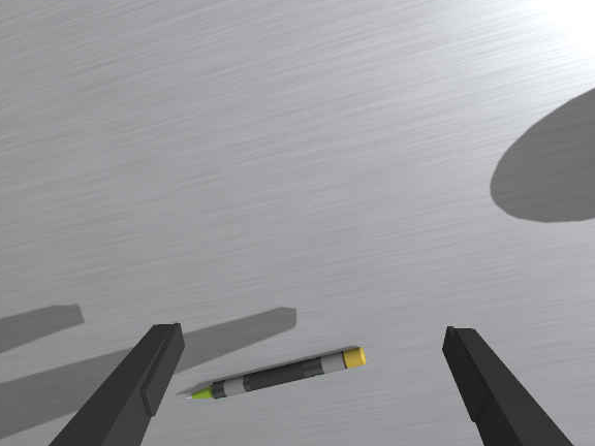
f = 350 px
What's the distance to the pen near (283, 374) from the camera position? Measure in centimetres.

19.1 cm

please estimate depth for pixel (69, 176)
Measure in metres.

0.152 m

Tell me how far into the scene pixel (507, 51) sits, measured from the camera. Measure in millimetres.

121 mm

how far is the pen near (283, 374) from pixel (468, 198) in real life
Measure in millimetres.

129 mm

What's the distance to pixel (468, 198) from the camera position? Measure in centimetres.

14.8 cm

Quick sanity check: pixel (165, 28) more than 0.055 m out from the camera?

yes

